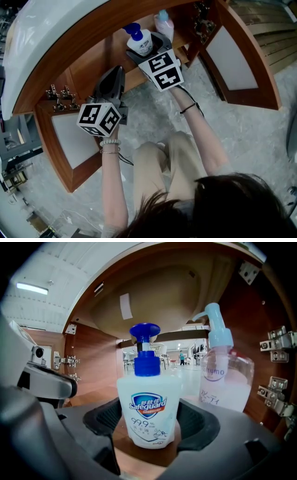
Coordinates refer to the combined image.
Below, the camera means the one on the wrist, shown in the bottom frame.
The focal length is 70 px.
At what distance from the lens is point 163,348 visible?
6.489 ft

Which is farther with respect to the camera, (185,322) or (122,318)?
(185,322)

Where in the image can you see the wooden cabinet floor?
[139,460]

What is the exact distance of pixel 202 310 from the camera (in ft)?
0.63

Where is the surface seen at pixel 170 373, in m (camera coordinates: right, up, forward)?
(0.512, -0.213, 1.613)

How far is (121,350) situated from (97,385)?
0.934 ft

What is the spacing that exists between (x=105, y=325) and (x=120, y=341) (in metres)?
0.29

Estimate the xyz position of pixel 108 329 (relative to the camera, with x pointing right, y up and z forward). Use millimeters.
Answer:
(-132, 118, 203)

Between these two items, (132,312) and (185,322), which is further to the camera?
(185,322)

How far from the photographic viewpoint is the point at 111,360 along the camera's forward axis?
0.41 meters

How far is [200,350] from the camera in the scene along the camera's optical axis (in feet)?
12.96

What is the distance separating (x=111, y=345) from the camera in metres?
0.40

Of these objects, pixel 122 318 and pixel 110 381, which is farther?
pixel 110 381

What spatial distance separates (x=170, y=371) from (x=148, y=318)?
177.3cm

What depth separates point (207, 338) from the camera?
27.5 cm

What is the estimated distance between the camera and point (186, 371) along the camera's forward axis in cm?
168.6

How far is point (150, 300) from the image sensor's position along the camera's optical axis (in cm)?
11.6

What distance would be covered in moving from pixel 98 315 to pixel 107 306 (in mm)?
53
